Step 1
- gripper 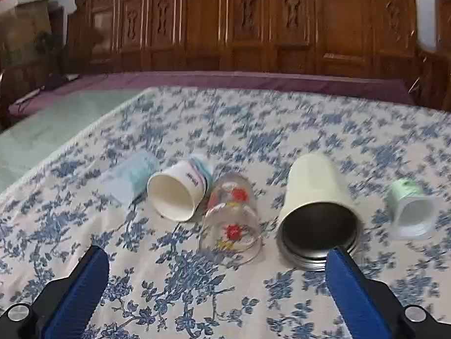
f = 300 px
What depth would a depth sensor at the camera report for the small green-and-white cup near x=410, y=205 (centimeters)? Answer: 29.8
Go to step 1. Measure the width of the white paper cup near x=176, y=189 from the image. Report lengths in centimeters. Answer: 8.7
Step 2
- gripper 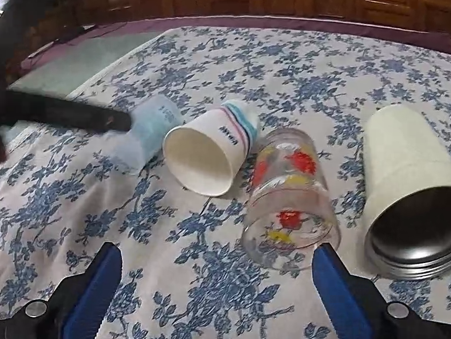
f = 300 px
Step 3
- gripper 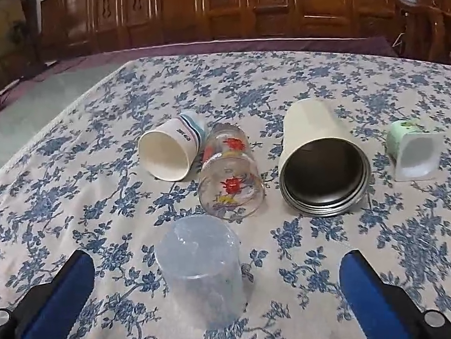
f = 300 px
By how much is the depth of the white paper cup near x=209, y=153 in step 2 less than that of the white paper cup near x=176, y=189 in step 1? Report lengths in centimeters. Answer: 12.4
